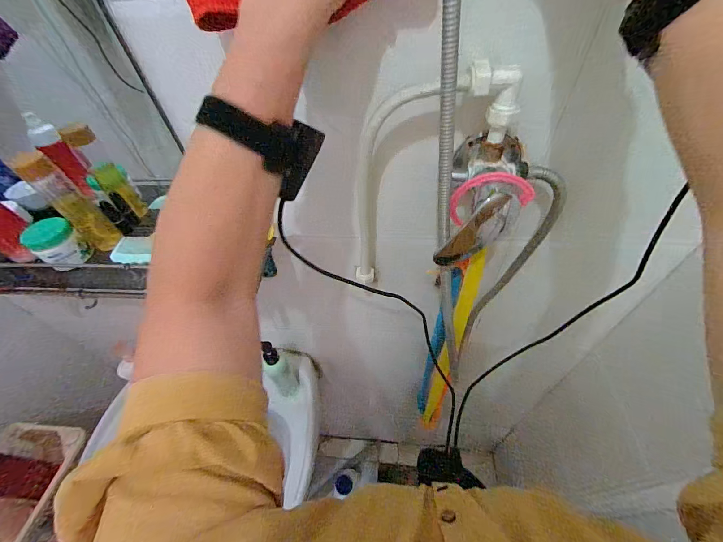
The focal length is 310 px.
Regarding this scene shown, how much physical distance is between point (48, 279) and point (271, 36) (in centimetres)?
75.6

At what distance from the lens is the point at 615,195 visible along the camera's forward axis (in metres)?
0.435

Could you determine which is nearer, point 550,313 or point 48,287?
point 550,313

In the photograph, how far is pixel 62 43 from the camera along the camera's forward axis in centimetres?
86.8

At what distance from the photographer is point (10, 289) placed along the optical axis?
586 mm

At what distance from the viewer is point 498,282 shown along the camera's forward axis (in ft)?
1.728

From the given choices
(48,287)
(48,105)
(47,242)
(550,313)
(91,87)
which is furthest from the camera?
(91,87)

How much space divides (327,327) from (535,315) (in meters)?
0.462

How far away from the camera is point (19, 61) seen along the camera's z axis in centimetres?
76.0

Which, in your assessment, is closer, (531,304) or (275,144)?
(275,144)

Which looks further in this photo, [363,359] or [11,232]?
[363,359]

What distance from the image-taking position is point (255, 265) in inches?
9.90

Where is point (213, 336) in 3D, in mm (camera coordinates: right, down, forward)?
(-106, 47, 224)

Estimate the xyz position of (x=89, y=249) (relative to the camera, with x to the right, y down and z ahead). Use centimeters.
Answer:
(-41.8, -3.3, 48.3)

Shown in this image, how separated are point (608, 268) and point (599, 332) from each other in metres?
0.246

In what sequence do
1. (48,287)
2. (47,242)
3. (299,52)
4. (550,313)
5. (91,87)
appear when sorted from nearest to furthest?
(299,52), (47,242), (550,313), (48,287), (91,87)

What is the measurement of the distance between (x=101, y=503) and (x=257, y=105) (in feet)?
0.832

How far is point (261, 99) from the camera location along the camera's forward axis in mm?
215

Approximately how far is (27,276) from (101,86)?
2.394 feet

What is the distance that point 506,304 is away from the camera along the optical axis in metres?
0.599

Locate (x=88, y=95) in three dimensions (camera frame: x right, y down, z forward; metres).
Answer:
(-0.833, -0.535, 0.960)

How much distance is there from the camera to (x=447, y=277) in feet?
1.358

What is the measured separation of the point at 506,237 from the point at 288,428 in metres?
0.642
